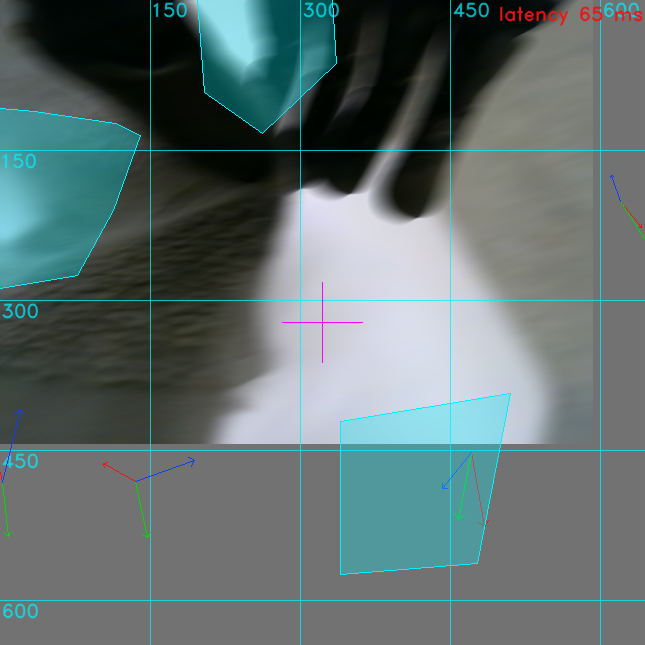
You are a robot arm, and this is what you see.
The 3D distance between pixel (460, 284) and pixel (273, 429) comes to 0.382 metres.
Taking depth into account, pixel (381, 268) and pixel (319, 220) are 0.118 metres apart.
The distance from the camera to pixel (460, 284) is 0.598 metres.
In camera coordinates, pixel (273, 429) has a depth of 0.389 metres.
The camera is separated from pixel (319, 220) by 0.501 metres.
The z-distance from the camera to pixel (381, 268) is 0.527 metres.
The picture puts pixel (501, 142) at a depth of 0.566 metres.
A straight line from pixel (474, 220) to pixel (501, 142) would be 0.136 metres long.
